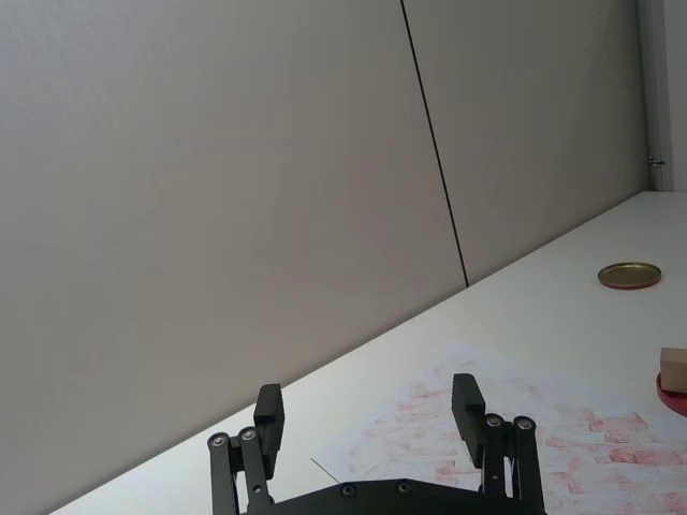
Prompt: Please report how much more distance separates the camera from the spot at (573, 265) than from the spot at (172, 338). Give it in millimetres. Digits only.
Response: 147

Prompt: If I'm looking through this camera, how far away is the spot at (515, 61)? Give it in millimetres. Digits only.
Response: 602

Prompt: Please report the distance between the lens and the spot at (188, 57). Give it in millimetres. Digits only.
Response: 413

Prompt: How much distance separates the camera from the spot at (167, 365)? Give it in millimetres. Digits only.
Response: 441

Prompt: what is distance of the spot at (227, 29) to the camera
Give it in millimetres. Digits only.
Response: 426

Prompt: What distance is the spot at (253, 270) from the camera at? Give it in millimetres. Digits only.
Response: 471

